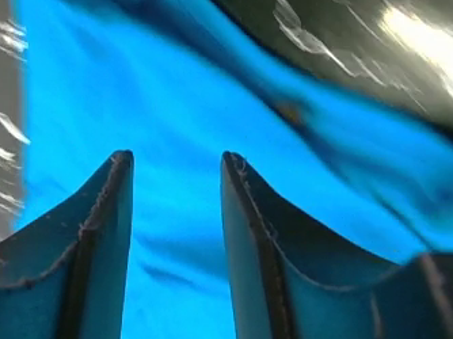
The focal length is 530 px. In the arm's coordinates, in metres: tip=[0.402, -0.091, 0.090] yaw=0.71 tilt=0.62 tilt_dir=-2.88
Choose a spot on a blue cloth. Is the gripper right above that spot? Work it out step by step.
Blue cloth: at (139, 68)
Where the gripper would land: (290, 41)
Offset right in the image ≈ -0.071 m
Offset up in the image ≈ -0.033 m
Image right, in the arm's axes = (cos(yaw), sin(yaw)) = (cos(0.71), sin(0.71)) = (0.758, 0.652)
Image up, in the arm's axes = (-sin(yaw), cos(yaw)) = (-0.652, 0.758)
Move = offset right × image right + offset up × image up = -0.071 × (0.758, 0.652) + (-0.033) × (-0.652, 0.758) = (-0.032, -0.071) m
Target = tip + move = (0.402, -0.091) + (-0.032, -0.071) = (0.370, -0.162) m
Length of the move = √((-0.032)² + (-0.071)²) = 0.078 m
Lined up (within 0.02 m)? 0.078 ≥ 0.02, so no
